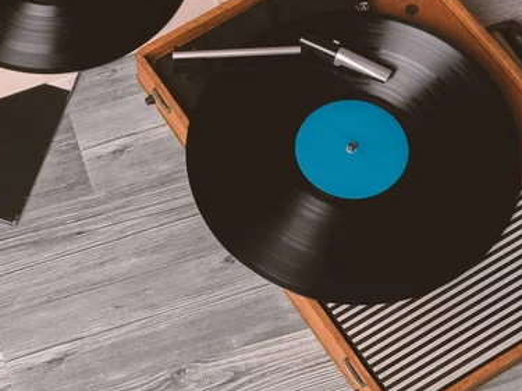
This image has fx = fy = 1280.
the black vinyl record at (396, 180) to the blue record label at (352, 149) straight line: 0.05m.
depth diff point (21, 251) - the blue record label at (352, 149): 0.22m.
camera depth of the black vinyl record at (396, 180): 1.15m.
point (100, 100) to point (421, 237) dist: 0.41m.
point (100, 100) or point (421, 237) nearer camera: Point (421, 237).
